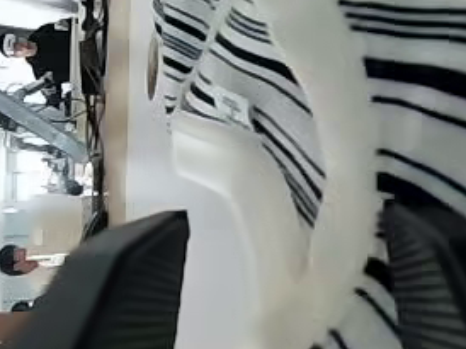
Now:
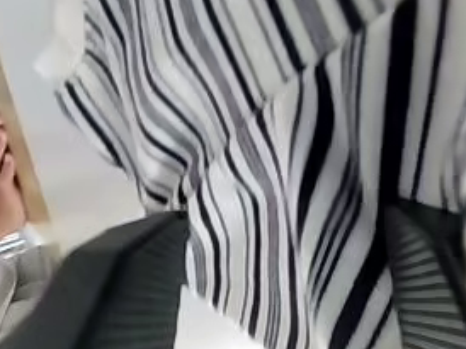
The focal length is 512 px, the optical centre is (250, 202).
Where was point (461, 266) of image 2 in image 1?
moved
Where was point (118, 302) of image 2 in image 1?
on the gripper
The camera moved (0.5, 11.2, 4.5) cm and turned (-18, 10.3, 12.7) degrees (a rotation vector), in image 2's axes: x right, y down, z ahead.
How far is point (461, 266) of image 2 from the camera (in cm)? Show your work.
Match in image 1: it moved, so can't triangulate
Estimated depth ≈ 7.1 cm
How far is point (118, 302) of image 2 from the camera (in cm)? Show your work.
Match in image 1: it moves with the camera, so can't triangulate
Estimated depth ≈ 6.7 cm
